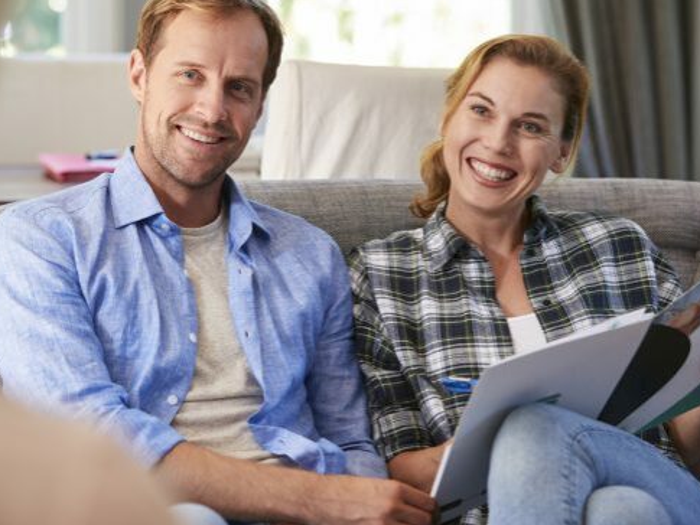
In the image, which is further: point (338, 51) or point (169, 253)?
point (338, 51)

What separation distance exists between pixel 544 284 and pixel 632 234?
165mm

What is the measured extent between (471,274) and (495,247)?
0.35 feet

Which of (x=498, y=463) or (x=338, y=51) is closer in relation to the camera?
(x=498, y=463)

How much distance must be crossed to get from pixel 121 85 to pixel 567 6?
174 centimetres

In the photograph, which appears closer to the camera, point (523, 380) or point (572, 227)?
point (523, 380)

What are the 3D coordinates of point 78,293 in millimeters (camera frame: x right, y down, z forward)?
(-354, 40, 1764)

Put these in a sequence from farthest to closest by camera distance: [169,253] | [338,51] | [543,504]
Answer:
[338,51] → [169,253] → [543,504]

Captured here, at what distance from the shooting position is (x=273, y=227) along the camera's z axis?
1.99 m

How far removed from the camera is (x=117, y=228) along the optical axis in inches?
72.8

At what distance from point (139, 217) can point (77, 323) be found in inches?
7.8

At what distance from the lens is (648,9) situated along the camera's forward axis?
4.79 m

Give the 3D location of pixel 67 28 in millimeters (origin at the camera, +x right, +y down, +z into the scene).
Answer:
(-985, -817, 4692)

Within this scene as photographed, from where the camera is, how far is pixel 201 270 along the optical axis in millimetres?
1900

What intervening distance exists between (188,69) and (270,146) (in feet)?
3.81

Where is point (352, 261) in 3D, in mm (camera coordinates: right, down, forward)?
(4, -1, 2063)

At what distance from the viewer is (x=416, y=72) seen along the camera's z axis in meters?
3.14

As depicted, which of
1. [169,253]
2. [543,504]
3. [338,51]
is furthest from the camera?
[338,51]

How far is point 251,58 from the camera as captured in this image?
6.44ft

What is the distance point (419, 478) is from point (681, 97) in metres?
3.30

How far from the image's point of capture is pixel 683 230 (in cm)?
229

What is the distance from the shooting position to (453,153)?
7.00 feet

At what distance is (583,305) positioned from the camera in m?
2.05
